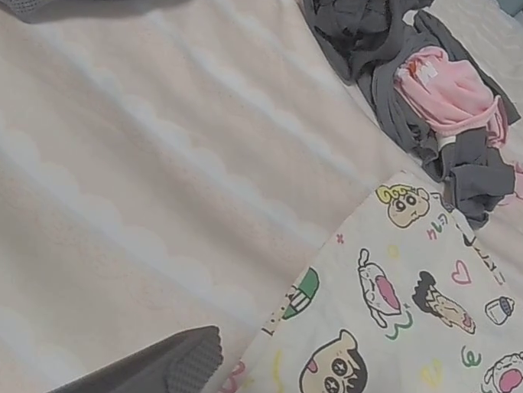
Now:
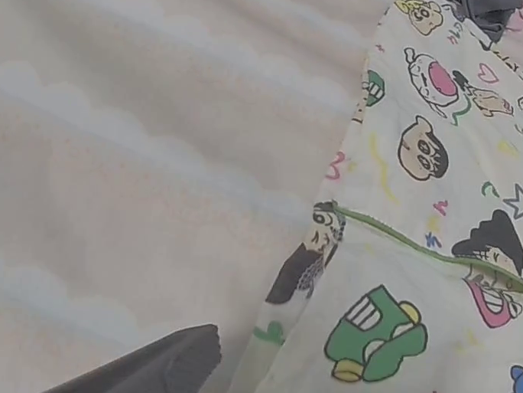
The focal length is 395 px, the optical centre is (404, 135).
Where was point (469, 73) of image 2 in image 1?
[440, 274]
